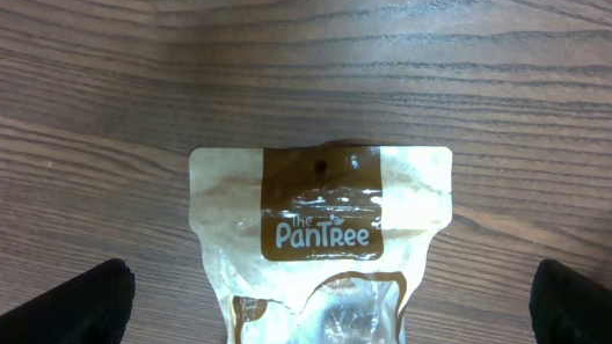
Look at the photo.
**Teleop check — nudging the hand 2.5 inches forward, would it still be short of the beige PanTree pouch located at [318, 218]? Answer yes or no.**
yes

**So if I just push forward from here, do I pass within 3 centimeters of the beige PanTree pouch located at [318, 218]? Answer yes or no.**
no

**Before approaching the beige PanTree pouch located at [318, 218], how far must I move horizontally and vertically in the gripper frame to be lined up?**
left by 0.2 inches, down by 2.3 inches

